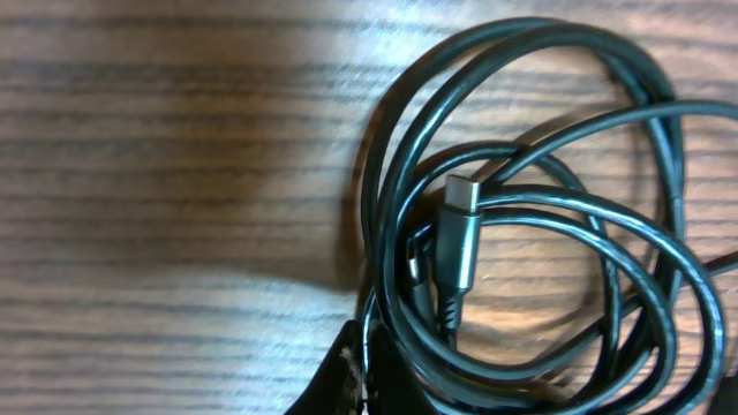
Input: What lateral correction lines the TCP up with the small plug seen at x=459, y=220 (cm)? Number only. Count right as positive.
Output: 2.3
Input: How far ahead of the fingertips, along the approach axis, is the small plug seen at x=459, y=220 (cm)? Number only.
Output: 1.1
